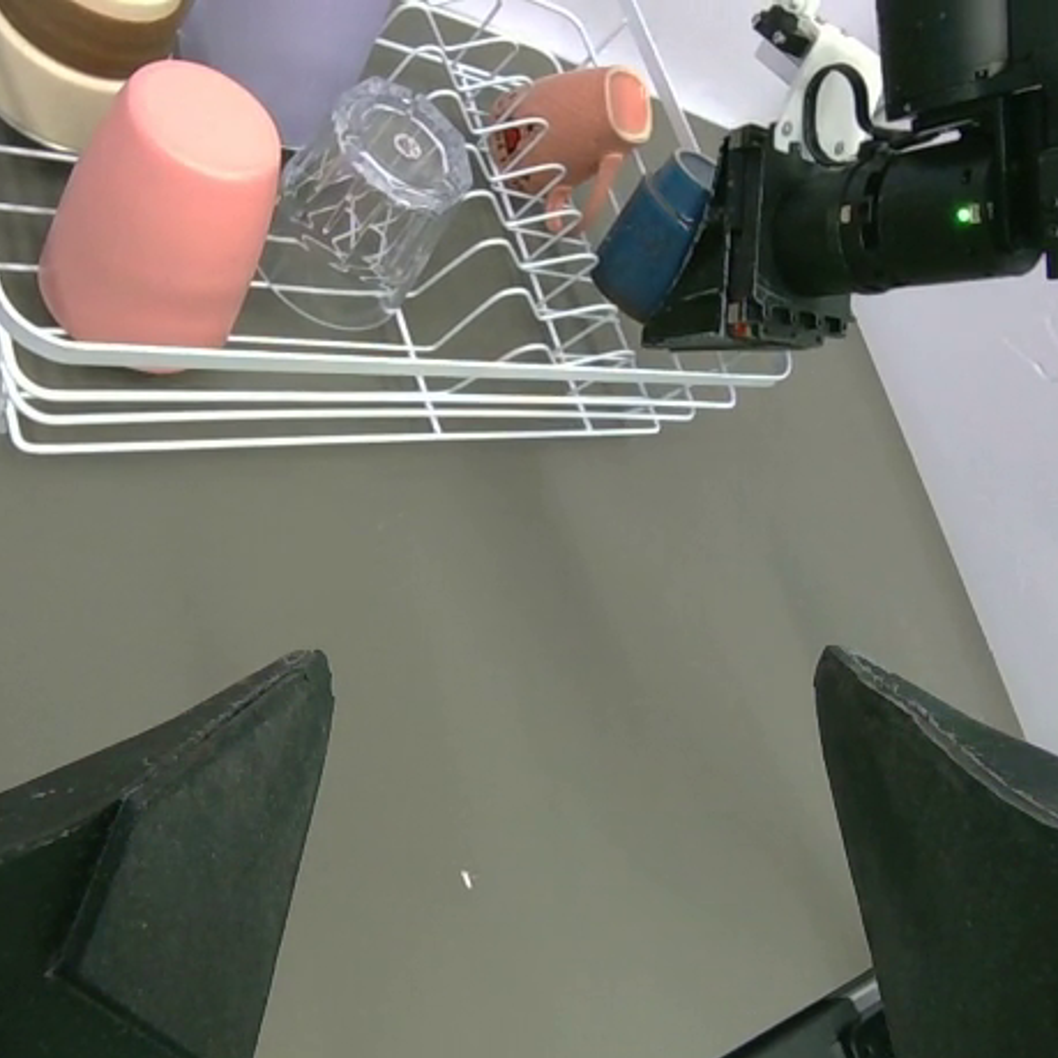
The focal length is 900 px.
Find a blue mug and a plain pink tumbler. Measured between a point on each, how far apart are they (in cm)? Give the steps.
Blue mug: at (648, 243), depth: about 47.7 cm
Plain pink tumbler: at (155, 240), depth: about 31.1 cm
Offset in the image plane: about 19.5 cm
Depth offset = 47.7 - 31.1 = 16.6 cm
Distance = sqrt(offset in the image plane^2 + depth offset^2) = sqrt(19.5^2 + 16.6^2) = 25.6 cm
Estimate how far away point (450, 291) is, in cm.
53.0
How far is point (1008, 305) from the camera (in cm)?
80.3
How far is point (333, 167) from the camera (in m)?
0.376
